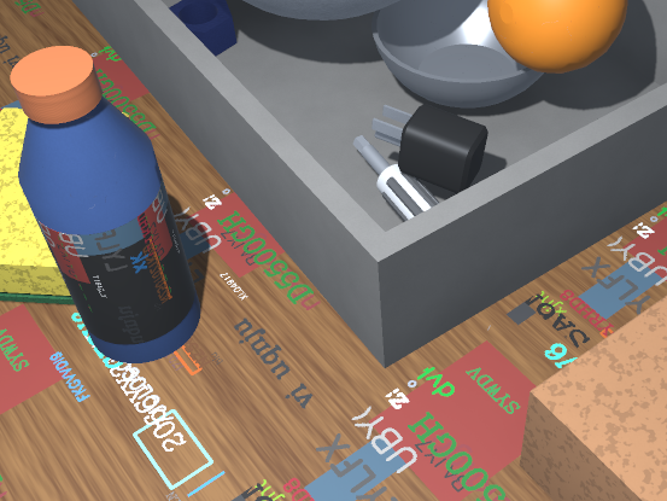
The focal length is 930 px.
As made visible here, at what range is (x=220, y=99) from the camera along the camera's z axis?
46.1 centimetres

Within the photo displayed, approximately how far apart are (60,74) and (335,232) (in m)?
0.127

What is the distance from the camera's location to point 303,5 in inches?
19.15

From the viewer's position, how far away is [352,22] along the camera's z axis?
61.2cm

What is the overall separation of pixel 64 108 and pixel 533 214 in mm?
205

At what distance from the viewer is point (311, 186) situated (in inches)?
16.06

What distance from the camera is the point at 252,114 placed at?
0.444 metres

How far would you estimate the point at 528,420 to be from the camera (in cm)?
36.2

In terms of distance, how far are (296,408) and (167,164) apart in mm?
184

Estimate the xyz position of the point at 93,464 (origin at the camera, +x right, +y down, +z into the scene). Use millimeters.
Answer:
(-104, 93, 411)

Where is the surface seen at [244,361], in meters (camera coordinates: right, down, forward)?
(-0.042, 0.052, 0.440)

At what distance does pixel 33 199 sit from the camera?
1.225ft

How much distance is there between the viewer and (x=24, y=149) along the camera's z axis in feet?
1.218
